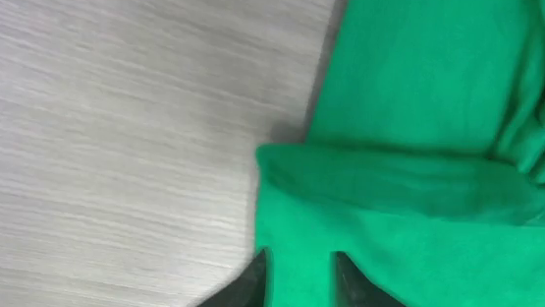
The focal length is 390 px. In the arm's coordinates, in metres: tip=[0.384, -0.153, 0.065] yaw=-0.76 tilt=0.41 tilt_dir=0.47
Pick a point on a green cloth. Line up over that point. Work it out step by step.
Green cloth: pixel (461, 160)
Where the gripper would land: (291, 202)
Error right in the image ≈ 0.083 m
Error up in the image ≈ 0.018 m
Image right, in the arm's axes = (cos(yaw), sin(yaw)) = (cos(-0.76), sin(-0.76)) = (0.725, -0.689)
Image up, in the arm's axes = (-sin(yaw), cos(yaw)) = (0.689, 0.725)
Move = error right × image right + error up × image up = 0.083 × (0.725, -0.689) + 0.018 × (0.689, 0.725) = (0.073, -0.044) m
Goal = tip + move = (0.384, -0.153) + (0.073, -0.044) = (0.457, -0.197) m
Distance to move = √(0.073² + (-0.044)²) = 0.085 m
Lined up before moving (within 0.02 m)? 0.085 ≥ 0.02, so no
